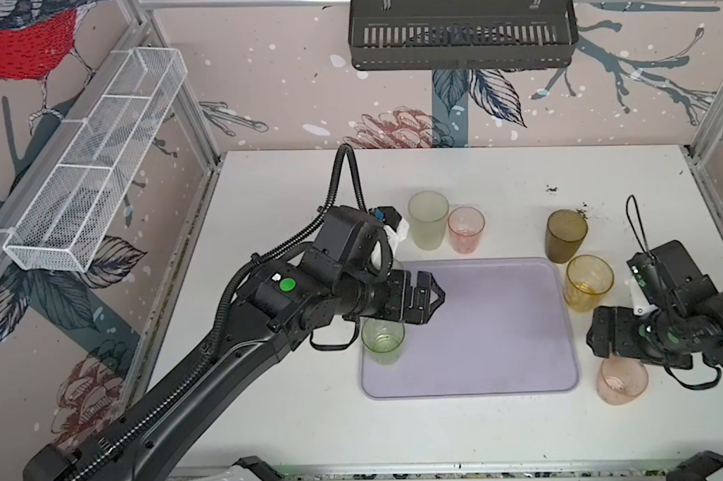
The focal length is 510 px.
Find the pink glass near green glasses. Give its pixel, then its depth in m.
(465, 224), 1.057 m
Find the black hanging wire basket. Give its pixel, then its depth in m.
(387, 32), 0.952 m
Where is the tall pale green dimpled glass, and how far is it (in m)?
(427, 210), 0.986 m
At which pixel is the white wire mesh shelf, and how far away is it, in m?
(55, 232), 0.703 m
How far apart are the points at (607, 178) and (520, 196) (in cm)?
22.1
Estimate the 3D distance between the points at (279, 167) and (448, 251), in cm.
48.1
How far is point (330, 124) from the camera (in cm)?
121.3
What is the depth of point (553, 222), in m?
0.987
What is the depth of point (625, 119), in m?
1.207
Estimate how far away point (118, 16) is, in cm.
93.5
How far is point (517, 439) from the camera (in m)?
0.840
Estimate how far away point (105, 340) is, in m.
0.887
